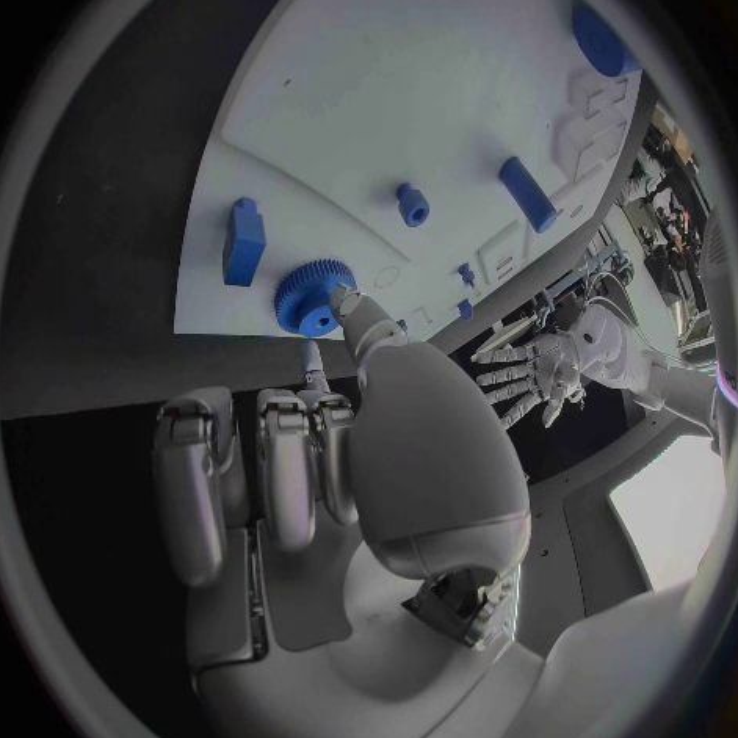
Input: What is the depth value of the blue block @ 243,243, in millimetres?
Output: About 62 millimetres
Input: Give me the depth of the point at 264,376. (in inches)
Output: About 9.0 inches
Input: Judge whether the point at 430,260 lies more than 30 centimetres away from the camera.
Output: No
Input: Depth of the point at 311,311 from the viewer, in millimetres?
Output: About 125 millimetres
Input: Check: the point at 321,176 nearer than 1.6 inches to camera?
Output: No
